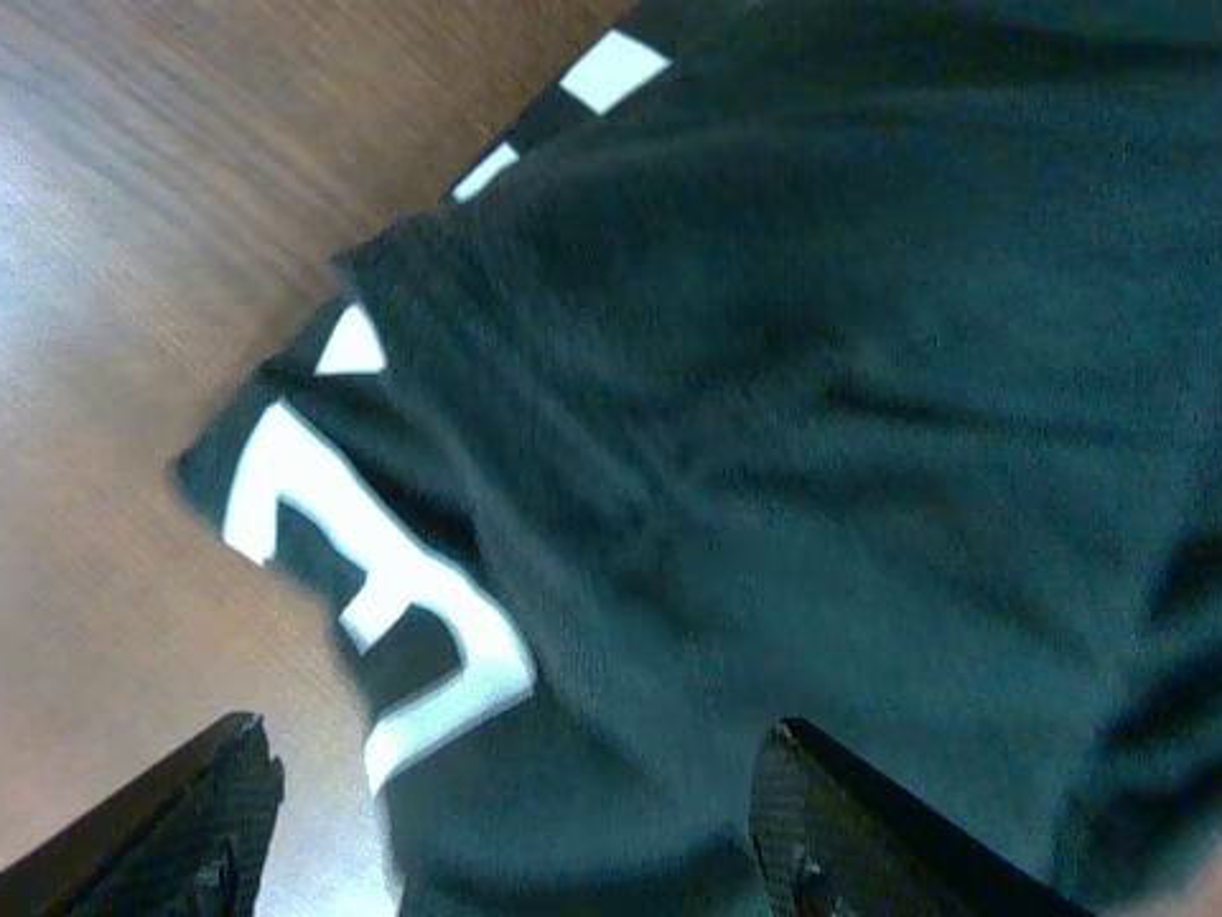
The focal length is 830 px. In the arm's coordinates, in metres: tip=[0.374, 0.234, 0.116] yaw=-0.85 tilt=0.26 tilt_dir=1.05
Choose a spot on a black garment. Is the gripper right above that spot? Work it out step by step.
Black garment: at (843, 424)
Spot straight below the gripper: (548, 545)
Offset right in the image ~ 0.062 m
Offset up in the image ~ 0.028 m
Image right, in the arm's axes = (cos(yaw), sin(yaw)) = (cos(-0.85), sin(-0.85)) = (0.660, -0.751)
Image up, in the arm's axes = (-sin(yaw), cos(yaw)) = (0.751, 0.660)
Move = offset right * image right + offset up * image up = 0.062 * (0.660, -0.751) + 0.028 * (0.751, 0.660) = (0.062, -0.028) m
New position = tip + move = (0.374, 0.234) + (0.062, -0.028) = (0.436, 0.206) m
Length of the move = sqrt(0.062**2 + (-0.028)**2) = 0.068 m
Lined up (within 0.02 m)? 0.068 >= 0.02, so no
